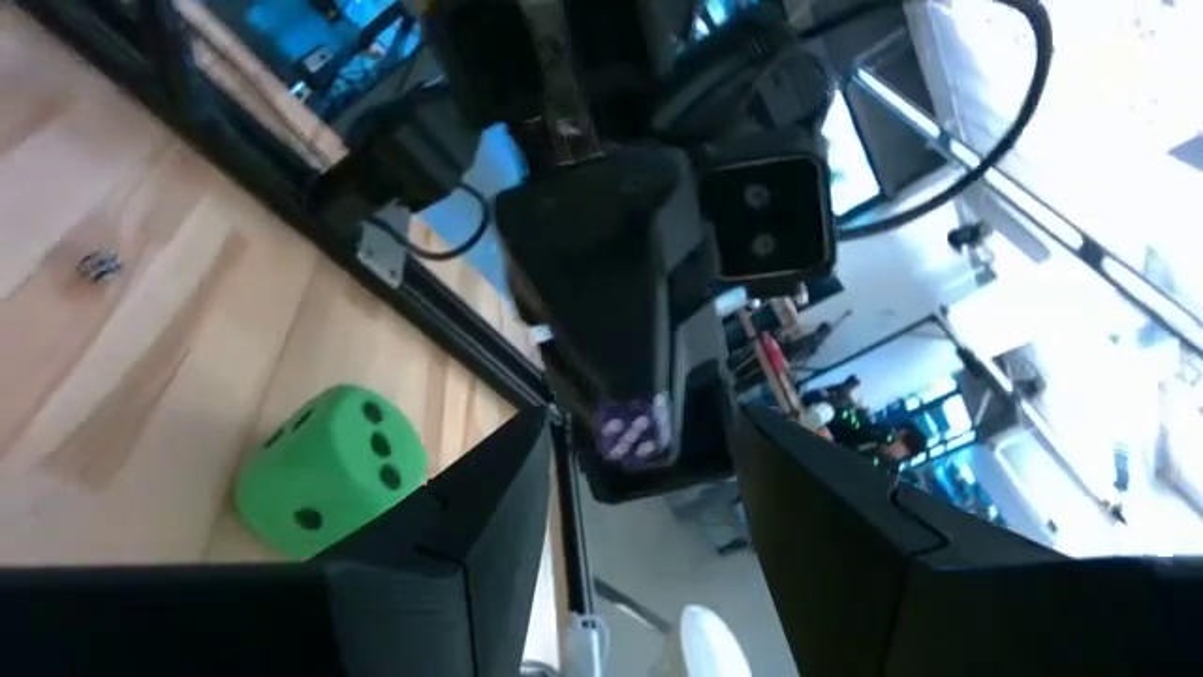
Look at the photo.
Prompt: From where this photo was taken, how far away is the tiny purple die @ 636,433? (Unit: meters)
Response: about 0.131 m

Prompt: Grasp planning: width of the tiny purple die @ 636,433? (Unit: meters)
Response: about 0.015 m

